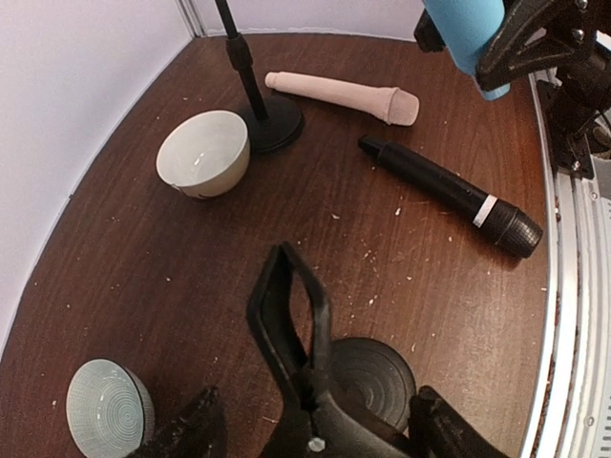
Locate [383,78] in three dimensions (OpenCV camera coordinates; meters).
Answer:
(0.107, -0.247, 0.448)

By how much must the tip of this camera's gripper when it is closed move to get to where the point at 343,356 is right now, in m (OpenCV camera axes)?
(0.026, 0.054, 0.186)

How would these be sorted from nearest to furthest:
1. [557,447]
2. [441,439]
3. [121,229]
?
[441,439], [557,447], [121,229]

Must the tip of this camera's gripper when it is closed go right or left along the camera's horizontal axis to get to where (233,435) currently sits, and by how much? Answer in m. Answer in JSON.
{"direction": "left", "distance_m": 0.079}

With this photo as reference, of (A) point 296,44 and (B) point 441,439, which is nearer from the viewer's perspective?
(B) point 441,439

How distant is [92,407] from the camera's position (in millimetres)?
254

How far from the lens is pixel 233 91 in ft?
1.596

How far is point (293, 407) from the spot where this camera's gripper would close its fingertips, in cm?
2.6

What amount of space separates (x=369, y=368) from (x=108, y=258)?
0.359 m

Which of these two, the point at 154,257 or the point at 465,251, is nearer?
the point at 465,251

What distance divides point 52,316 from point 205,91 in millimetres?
443

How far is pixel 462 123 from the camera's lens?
1.274 feet

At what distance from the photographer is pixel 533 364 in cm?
25.0

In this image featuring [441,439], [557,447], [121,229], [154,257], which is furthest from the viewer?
[121,229]

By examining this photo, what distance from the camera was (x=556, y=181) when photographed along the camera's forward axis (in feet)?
1.091

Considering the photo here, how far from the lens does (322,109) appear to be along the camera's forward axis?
1.416 feet

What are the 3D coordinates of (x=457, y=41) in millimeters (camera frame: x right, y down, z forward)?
(61, -83, 109)

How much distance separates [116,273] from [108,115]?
0.346 m

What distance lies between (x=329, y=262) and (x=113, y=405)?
0.284 metres

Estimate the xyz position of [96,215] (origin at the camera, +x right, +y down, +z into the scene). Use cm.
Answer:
(-33.3, -3.6, 41.6)

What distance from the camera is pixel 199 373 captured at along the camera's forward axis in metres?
0.296

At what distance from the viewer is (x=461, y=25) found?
99 millimetres

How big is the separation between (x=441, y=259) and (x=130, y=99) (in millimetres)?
630

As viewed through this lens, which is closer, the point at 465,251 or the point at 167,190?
the point at 465,251

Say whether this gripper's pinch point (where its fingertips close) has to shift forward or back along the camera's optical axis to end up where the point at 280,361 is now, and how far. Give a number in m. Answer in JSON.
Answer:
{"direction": "back", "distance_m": 0.017}

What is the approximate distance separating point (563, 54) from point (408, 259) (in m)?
0.241

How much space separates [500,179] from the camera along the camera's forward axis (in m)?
0.343
